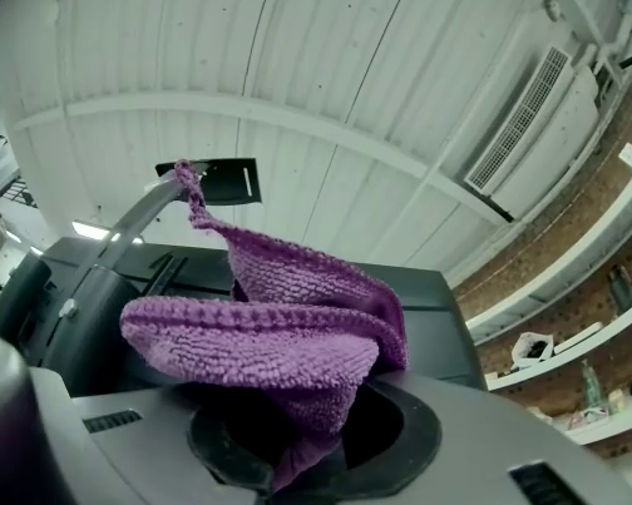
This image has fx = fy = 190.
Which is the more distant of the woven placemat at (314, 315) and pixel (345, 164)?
not found
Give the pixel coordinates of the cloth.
(263, 318)
